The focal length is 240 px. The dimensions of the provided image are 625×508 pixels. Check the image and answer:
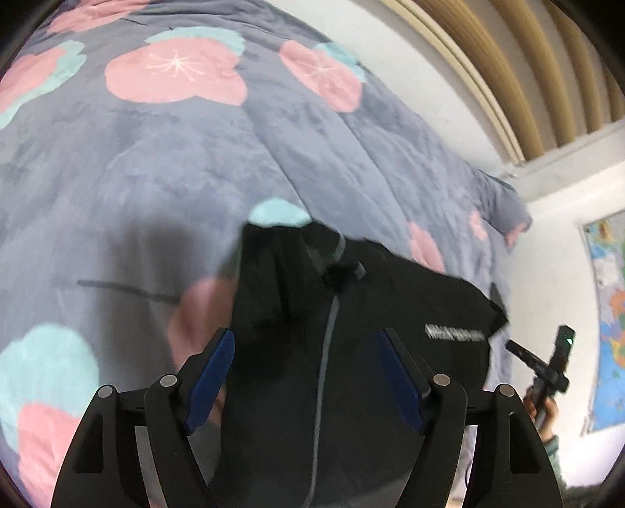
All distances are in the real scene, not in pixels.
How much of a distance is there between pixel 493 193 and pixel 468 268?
1.309 ft

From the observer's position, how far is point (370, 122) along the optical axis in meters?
0.469

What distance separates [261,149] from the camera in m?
0.289

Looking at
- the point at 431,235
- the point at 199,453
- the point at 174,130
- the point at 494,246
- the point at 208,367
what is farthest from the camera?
the point at 494,246

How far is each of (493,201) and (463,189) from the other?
18.3 centimetres

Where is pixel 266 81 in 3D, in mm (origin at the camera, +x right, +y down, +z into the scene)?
(-70, -321, 323)

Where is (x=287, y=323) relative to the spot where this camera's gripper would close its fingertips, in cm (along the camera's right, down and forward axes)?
(-1.7, 1.5, 7.8)

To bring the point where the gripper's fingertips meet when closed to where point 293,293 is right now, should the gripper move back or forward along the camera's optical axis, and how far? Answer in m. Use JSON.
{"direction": "forward", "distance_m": 0.084}

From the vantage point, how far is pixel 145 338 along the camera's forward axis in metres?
0.172

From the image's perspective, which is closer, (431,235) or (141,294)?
(141,294)

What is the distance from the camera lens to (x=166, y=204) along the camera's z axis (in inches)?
8.30

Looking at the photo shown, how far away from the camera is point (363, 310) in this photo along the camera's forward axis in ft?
0.750

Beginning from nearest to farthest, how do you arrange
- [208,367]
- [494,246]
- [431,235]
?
[208,367]
[431,235]
[494,246]

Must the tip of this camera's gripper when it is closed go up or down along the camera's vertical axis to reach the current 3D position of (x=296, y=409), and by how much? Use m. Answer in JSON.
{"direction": "down", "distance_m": 0.084}

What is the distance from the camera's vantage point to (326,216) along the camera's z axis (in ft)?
1.068

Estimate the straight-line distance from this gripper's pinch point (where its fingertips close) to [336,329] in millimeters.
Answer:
90

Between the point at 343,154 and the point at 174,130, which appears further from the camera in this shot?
the point at 343,154

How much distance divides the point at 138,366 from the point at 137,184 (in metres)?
0.178

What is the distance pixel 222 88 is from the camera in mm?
272

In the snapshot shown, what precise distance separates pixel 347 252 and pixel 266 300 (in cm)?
10.0

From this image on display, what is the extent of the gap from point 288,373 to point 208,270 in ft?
0.404

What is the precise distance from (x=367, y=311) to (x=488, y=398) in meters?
0.168

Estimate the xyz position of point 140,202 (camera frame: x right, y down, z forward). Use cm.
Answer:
(-16.7, -6.5, 19.6)

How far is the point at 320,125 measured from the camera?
36.7cm

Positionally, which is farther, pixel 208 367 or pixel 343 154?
pixel 343 154

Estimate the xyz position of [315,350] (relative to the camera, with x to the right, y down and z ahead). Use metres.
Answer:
(0.007, 0.072, 0.203)

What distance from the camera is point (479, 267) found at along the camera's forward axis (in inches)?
24.21
